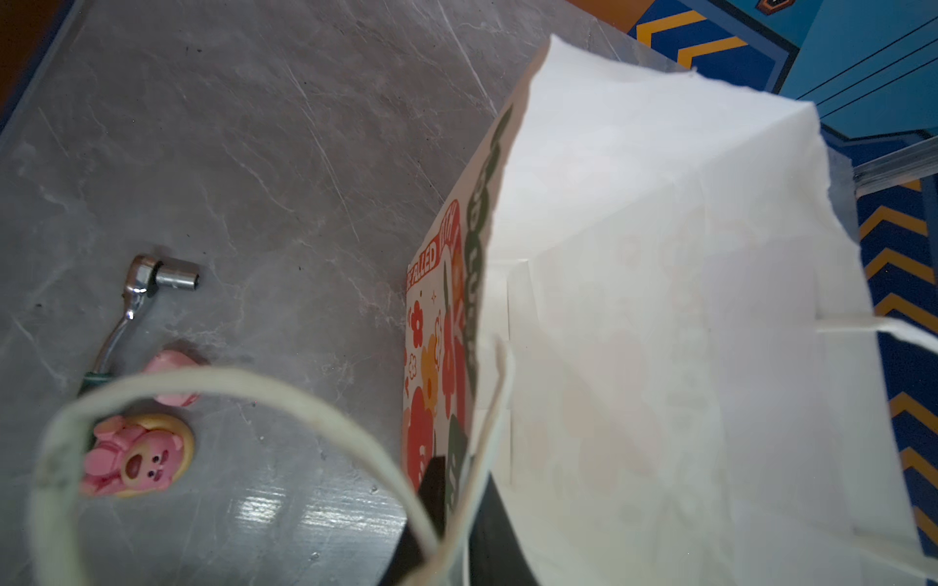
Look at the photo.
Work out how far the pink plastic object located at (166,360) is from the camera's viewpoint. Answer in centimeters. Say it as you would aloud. twenty-five centimetres
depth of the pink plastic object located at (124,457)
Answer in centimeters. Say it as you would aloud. twenty-three centimetres
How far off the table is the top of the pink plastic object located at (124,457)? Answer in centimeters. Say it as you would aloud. four centimetres
